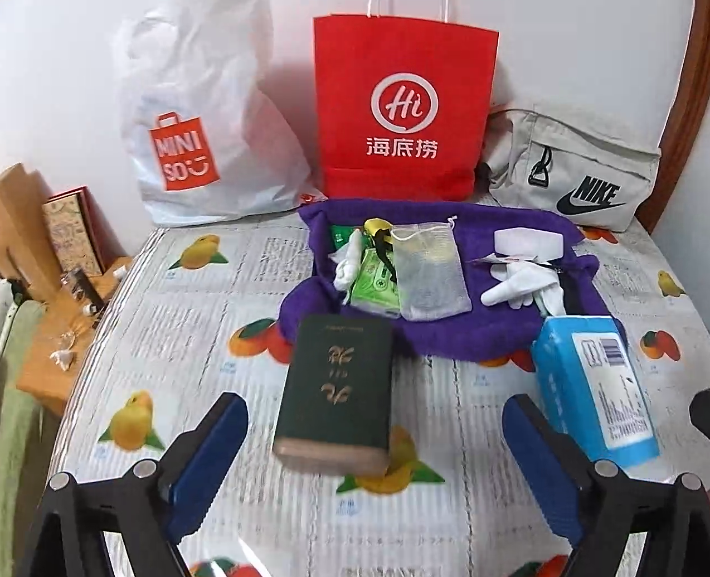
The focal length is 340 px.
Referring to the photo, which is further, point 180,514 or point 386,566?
point 386,566

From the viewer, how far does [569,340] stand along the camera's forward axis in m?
0.264

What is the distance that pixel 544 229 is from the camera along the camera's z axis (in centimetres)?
42.9

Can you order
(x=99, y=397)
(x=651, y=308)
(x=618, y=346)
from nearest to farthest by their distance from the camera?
1. (x=618, y=346)
2. (x=99, y=397)
3. (x=651, y=308)

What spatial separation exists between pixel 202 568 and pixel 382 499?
0.538 feet

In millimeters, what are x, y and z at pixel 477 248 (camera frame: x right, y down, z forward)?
(160, -54, 428)

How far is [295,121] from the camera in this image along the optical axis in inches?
19.62

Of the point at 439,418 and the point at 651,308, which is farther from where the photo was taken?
the point at 651,308

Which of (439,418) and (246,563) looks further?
(439,418)

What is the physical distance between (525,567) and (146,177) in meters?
0.605

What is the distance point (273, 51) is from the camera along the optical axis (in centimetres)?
42.9

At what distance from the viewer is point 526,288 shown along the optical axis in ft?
1.018

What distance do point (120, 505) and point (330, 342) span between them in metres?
0.215

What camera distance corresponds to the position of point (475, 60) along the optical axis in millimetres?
339

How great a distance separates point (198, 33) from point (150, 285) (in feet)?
1.020

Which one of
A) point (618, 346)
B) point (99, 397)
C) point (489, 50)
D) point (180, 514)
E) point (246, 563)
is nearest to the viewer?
point (180, 514)

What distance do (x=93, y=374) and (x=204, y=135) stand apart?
0.301 meters

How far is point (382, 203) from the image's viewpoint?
17.30 inches

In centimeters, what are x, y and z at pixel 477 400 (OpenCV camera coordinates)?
(11.3, 10.4, 29.2)

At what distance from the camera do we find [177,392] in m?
0.292

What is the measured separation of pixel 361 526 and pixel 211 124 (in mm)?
419

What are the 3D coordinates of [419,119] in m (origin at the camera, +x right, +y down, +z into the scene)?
(0.082, -0.222, 0.405)

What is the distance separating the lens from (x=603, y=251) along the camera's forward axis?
451 millimetres
